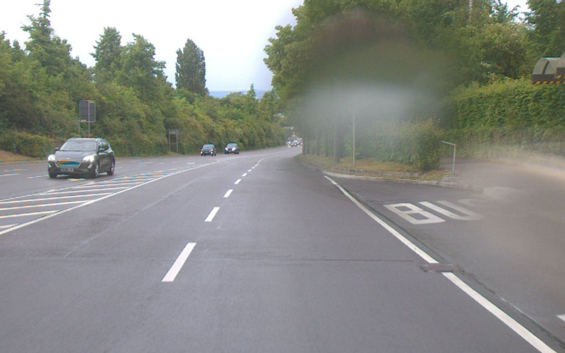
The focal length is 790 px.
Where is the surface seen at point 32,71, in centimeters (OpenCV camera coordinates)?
(-1757, -706, 5567)

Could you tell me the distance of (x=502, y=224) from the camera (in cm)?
1333

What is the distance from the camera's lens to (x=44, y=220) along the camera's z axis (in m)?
14.5

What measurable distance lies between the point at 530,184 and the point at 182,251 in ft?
36.3

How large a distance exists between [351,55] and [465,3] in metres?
9.86

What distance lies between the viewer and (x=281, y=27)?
3660cm

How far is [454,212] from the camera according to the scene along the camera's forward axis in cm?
1555

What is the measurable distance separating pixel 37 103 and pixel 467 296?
171 ft

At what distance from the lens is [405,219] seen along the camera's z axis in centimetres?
1501

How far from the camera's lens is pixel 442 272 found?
9.13 meters

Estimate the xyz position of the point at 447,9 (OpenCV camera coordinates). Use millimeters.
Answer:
(9137, -8788, 43445)

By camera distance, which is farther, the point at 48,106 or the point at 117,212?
the point at 48,106

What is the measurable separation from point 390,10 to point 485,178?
516 inches

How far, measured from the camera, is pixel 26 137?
5098 centimetres

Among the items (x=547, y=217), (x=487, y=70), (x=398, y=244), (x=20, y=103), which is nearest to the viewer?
(x=398, y=244)

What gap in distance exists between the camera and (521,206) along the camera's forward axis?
51.5 ft

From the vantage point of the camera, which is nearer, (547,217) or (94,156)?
(547,217)

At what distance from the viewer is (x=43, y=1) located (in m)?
64.6

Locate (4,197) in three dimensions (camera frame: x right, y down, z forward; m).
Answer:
(-6.83, 0.49, 19.64)

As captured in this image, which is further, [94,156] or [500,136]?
[94,156]

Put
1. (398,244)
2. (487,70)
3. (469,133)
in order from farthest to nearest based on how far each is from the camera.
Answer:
(487,70), (469,133), (398,244)

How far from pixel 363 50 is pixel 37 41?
3809 cm

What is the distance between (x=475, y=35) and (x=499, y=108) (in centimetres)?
1298
